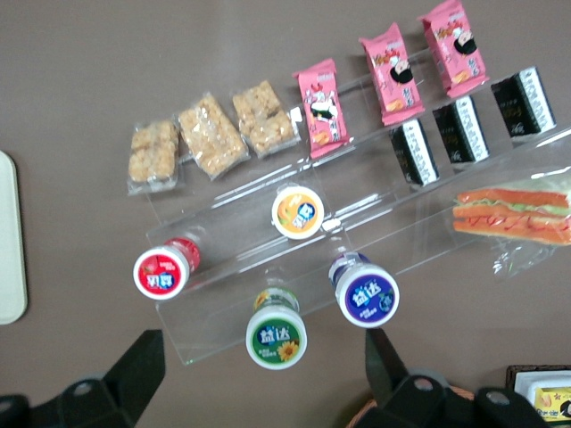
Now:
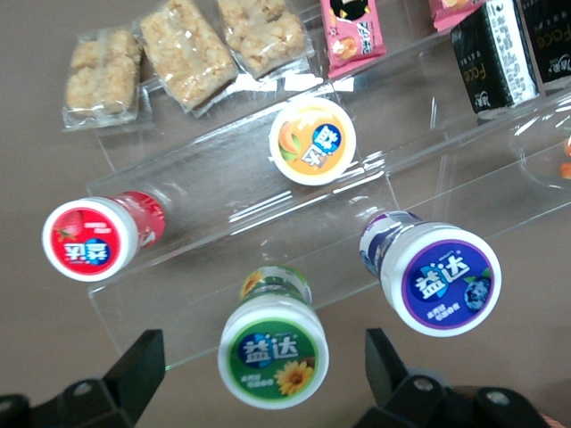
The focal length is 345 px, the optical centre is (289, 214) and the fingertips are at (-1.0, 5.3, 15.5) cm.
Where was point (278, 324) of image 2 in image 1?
[279, 321]
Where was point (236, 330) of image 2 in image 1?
[256, 324]
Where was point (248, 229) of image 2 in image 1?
[257, 265]
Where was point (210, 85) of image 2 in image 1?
[229, 162]
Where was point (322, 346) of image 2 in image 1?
[303, 332]
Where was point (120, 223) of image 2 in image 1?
[180, 262]
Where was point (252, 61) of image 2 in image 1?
[257, 145]
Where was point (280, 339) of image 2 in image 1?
[280, 329]
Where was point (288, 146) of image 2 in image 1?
[283, 216]
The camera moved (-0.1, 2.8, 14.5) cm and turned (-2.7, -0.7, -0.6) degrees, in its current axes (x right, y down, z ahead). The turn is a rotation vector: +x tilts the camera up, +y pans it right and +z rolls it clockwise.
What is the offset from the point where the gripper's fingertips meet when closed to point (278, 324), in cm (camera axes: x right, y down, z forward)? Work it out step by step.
Same point in image 1: (279, 321)
Lens distortion: small, but there's too little parallax to triangulate reliably
Estimated depth ≈ 16.5 cm
Right of the camera = (x − centre x) × depth / focal length = (278 − 289) × 16.5 / 345 = -0.5 cm
Down from the camera = (y − centre y) × depth / focal length = (324 − 214) × 16.5 / 345 = 5.3 cm
Offset = (right, down, depth) − fingertips = (-0.5, 5.3, 16.5) − (-1.0, 5.3, 15.5) = (0.5, 0.0, 1.0) cm
Would the fingertips close on that exact spot? maybe
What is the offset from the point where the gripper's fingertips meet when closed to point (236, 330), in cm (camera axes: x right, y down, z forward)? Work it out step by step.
Same point in image 1: (256, 324)
Lens distortion: small
With the camera's turn undone = (256, 324) rotated by (2.7, 0.7, 0.6) degrees = (260, 306)
Parallax in x = 260 − 236 = 24 px
Pixels from centre = 260 − 289 = -29 px
Depth = (focal length × move right − pixels from centre × move ahead) / parallax = (345 × (-0.1) − (-29) × 14.5) / 24 = (-34.5 − (-420.5)) / 24 = 386 / 24 = 16.1 cm
Right of the camera = (x − centre x) × depth / focal length = (236 − 289) × 16.1 / 345 = -2.5 cm
Down from the camera = (y − centre y) × depth / focal length = (330 − 214) × 16.1 / 345 = 5.4 cm
Offset = (right, down, depth) − fingertips = (-2.5, 5.4, 16.1) − (-1.0, 5.3, 15.5) = (-1.5, 0.1, 0.6) cm
Would the fingertips close on that exact spot? maybe
